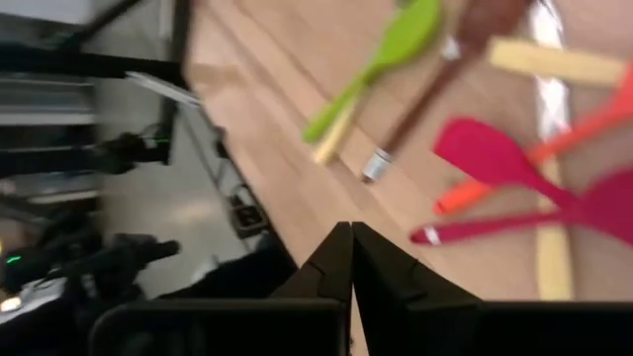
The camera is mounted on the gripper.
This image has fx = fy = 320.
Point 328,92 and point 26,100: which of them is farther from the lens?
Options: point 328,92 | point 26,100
point 26,100
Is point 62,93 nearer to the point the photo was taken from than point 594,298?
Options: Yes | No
No
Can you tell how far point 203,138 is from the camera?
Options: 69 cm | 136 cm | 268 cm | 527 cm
69 cm
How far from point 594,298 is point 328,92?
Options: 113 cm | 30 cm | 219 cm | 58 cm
30 cm
